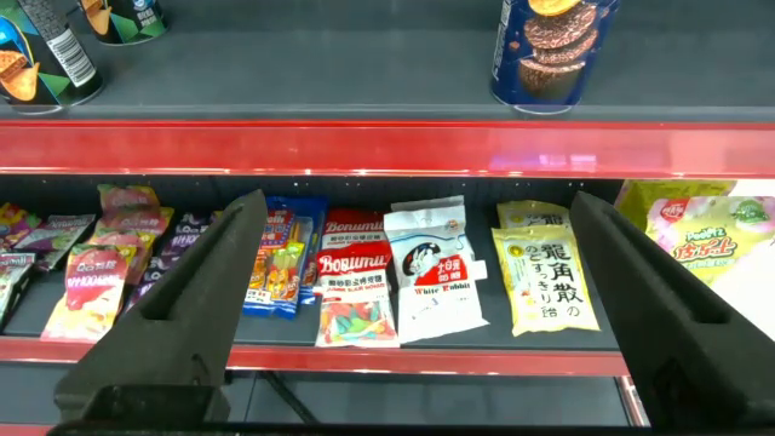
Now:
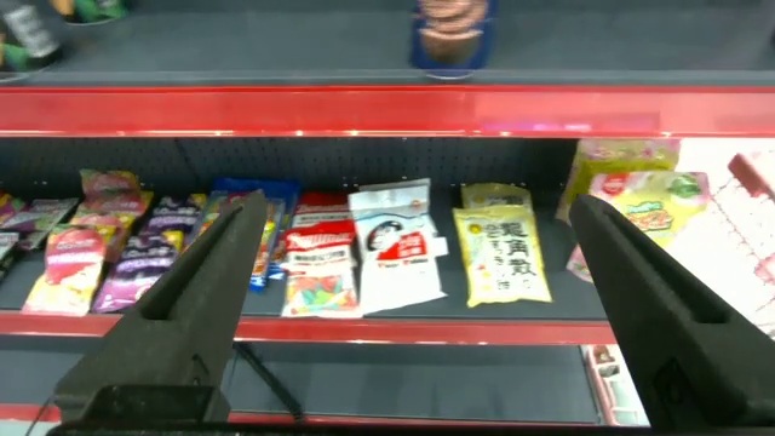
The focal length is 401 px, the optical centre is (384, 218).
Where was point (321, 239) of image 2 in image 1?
[355, 262]
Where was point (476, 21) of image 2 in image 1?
[584, 52]
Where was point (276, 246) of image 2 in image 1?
[306, 268]
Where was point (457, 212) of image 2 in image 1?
[495, 232]
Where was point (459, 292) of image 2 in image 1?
[502, 320]
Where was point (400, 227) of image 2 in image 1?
[437, 249]
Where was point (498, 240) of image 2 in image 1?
[541, 263]
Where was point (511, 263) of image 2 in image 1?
[556, 288]
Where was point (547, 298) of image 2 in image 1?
[596, 327]
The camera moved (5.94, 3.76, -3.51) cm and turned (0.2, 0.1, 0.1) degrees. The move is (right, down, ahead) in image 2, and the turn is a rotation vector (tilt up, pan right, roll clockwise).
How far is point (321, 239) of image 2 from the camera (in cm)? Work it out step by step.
Same point in image 1: (355, 262)
Lens distortion: small
Without the rotation = (355, 262) rotated by (-0.2, -0.1, -0.1) degrees = (354, 263)
Disparity in x = 354 - 321 = 33 px
Pixels from centre = 354 - 384 = -30 px
Depth = (focal length * move right - pixels from centre * move ahead) / disparity = (401 * 5.94 - (-30) * (-3.51)) / 33 = (2381.94 - 105.3) / 33 = 2276.64 / 33 = 69.0 cm
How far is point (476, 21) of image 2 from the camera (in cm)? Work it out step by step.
Same point in image 1: (584, 52)
Lens distortion: small
Without the rotation = (584, 52) rotated by (-0.2, -0.1, -0.1) degrees = (583, 53)
Disparity in x = 583 - 476 = 107 px
Pixels from centre = 583 - 384 = 199 px
Depth = (focal length * move right - pixels from centre * move ahead) / disparity = (401 * 5.94 - 199 * (-3.51)) / 107 = (2381.94 - (-698.49)) / 107 = 3080.43 / 107 = 28.8 cm
